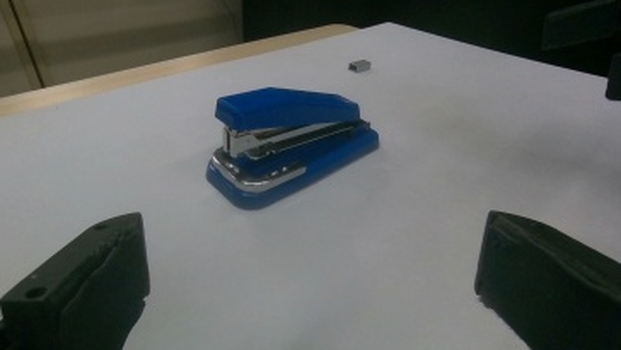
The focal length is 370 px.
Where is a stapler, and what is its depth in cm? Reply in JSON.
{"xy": [295, 132], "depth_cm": 24.7}
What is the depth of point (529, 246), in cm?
7.5
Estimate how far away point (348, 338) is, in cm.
16.6
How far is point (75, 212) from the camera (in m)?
0.22
